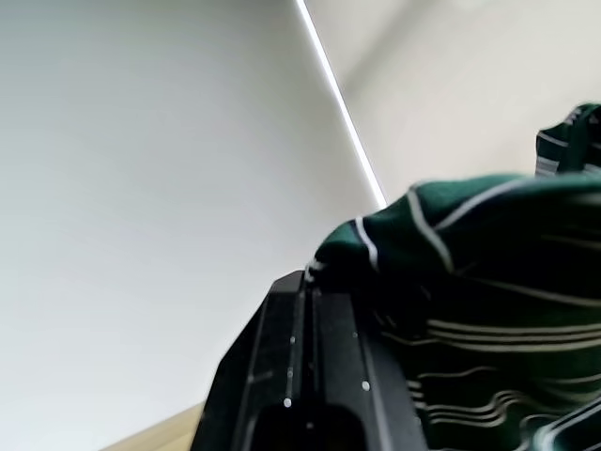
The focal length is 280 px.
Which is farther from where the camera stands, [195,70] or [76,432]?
[195,70]

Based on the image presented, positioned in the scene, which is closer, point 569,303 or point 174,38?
point 569,303

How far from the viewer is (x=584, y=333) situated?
6.8 centimetres

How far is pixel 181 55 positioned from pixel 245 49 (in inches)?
7.80

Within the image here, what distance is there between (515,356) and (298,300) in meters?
0.058

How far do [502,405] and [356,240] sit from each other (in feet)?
0.211

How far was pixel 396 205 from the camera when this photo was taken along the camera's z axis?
3.01 inches

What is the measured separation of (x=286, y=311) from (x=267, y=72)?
1025mm

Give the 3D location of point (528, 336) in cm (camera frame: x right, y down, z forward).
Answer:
(5.6, 2.3, 7.1)

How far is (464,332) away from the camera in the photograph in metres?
0.073

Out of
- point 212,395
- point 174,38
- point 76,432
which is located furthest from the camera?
point 174,38

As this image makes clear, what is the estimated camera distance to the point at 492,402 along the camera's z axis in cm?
8.1

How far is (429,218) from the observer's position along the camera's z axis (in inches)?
2.74

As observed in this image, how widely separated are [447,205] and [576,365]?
0.053 meters

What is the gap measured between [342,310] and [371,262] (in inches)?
0.60

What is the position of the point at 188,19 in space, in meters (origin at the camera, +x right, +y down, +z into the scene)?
(-0.345, -0.671, 0.848)

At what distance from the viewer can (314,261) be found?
0.081 m

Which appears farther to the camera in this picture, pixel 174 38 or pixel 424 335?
pixel 174 38

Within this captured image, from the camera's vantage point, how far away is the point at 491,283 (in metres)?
0.067

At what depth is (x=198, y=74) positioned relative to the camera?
826 mm

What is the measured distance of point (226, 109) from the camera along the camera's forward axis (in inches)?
33.06

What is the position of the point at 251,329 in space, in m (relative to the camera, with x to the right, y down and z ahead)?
(-0.012, 0.019, 0.064)

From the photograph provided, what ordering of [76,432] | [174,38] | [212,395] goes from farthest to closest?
[174,38] > [76,432] > [212,395]
